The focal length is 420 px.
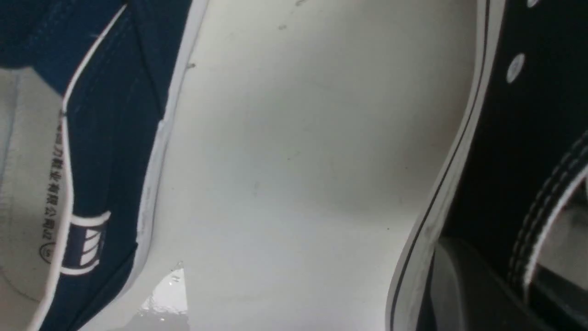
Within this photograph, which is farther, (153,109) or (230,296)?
(230,296)

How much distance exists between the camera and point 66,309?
152 mm

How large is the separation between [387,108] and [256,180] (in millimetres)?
74

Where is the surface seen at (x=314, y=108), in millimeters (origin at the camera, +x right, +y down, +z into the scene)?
(6, -31, 200)

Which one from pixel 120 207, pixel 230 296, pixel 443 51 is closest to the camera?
pixel 120 207

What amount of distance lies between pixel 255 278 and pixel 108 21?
0.459ft

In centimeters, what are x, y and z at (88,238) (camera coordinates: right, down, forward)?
(-7.4, 2.2, 14.4)

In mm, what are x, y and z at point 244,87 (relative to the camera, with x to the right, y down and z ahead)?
(-28, -40, 196)

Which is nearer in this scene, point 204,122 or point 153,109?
point 153,109

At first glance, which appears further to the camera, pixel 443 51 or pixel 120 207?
pixel 443 51

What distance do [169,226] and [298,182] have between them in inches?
2.71

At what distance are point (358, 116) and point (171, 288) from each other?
0.432 ft

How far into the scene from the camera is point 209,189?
20.8 cm

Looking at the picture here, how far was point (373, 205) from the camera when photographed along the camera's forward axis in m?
0.21

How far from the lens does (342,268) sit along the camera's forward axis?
22.1 centimetres

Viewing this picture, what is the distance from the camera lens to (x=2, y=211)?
7.19 inches

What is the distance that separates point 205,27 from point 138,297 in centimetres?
14.1

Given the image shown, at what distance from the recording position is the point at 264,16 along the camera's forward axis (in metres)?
0.19

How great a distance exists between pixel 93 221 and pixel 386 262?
0.469 ft

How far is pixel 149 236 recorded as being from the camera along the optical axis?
20.2 cm

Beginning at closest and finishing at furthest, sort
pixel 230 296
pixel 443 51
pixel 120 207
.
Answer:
pixel 120 207 → pixel 443 51 → pixel 230 296

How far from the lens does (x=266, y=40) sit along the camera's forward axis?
0.19 meters

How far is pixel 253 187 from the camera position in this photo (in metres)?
0.21
